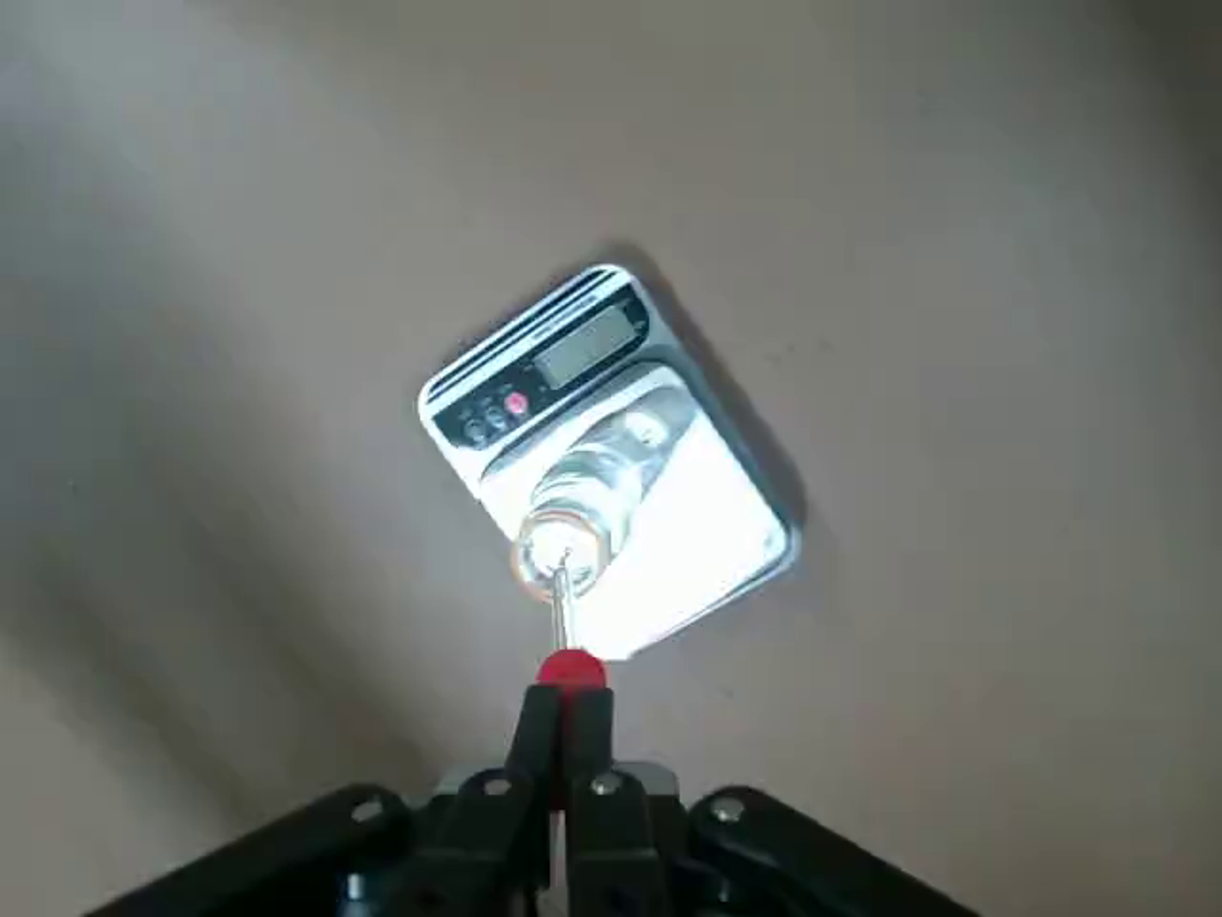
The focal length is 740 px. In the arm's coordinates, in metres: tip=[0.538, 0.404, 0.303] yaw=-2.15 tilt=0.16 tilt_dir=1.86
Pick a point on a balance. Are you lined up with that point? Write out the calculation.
Balance: at (579, 421)
Where the gripper would land: (648, 451)
Gap right in the picture ≈ -0.040 m
Gap up in the picture ≈ 0.013 m
Picture right, in the arm's axes = (cos(yaw), sin(yaw)) = (cos(-2.15), sin(-2.15)) = (-0.547, -0.837)
Picture up, in the arm's axes = (-sin(yaw), cos(yaw)) = (0.837, -0.547)
Move = gap right * picture right + gap up * picture up = -0.040 * (-0.547, -0.837) + 0.013 * (0.837, -0.547) = (0.033, 0.026) m
Target = tip + move = (0.538, 0.404) + (0.033, 0.026) = (0.571, 0.430) m
Length of the move = sqrt(0.033^2 + 0.026^2) = 0.042 m
Lined up (within 0.02 m)? 0.042 >= 0.02, so no
